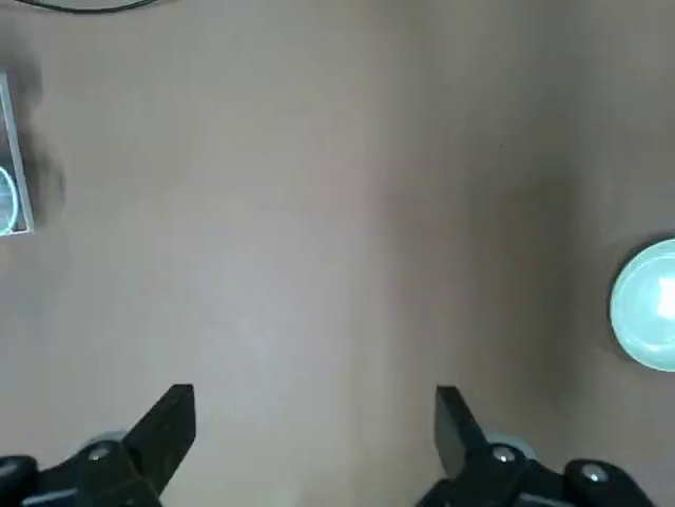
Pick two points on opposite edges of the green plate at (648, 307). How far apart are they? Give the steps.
True span ≈ 17.2 cm
Edge pixels: (641, 247), (641, 363)
Span in pixels = 363 - 247 = 116 px
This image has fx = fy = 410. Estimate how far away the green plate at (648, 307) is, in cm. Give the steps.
Depth = focal length · true span / span in pixels = 410 · 17.2 / 116 = 60.8 cm
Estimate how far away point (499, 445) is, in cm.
10.0
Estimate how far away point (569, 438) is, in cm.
63.5
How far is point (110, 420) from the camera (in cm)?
63.3
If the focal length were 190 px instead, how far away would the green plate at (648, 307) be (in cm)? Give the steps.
Depth = focal length · true span / span in pixels = 190 · 17.2 / 116 = 28.2 cm
